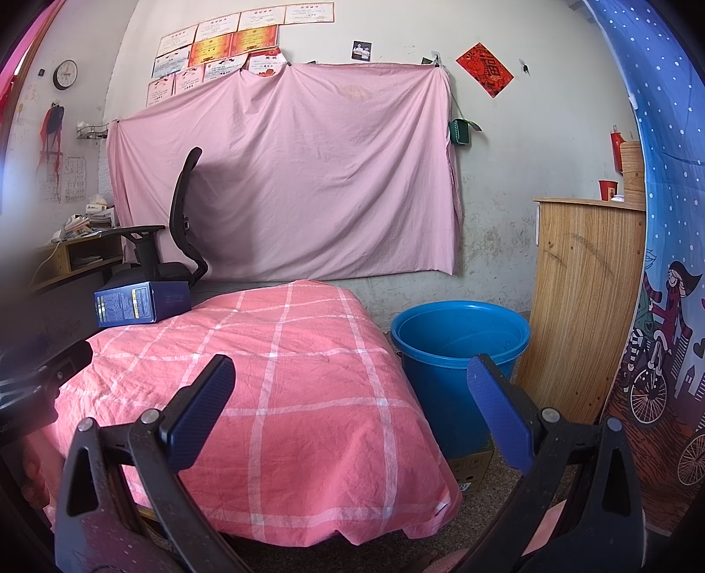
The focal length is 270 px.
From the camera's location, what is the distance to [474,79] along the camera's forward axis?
1.085m

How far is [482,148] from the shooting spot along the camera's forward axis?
119.3 centimetres

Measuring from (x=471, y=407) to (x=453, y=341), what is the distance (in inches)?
8.09

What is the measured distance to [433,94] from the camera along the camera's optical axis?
105.9 centimetres

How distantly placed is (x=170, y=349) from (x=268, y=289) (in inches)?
10.73

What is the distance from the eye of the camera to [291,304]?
1.561ft

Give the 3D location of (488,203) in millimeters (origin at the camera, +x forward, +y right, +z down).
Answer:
(1273, 754, -420)

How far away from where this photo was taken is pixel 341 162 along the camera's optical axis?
1156 millimetres

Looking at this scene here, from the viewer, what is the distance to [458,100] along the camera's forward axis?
111.8 cm

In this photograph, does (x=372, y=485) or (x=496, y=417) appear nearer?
(x=496, y=417)

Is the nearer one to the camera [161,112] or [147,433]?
[147,433]

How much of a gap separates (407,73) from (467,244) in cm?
95.7

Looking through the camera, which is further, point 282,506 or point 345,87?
point 345,87

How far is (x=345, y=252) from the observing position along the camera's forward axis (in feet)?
4.075

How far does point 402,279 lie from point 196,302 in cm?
108.9

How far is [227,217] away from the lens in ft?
3.795

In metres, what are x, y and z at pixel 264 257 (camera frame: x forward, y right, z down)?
(1.218, -0.393, -0.112)
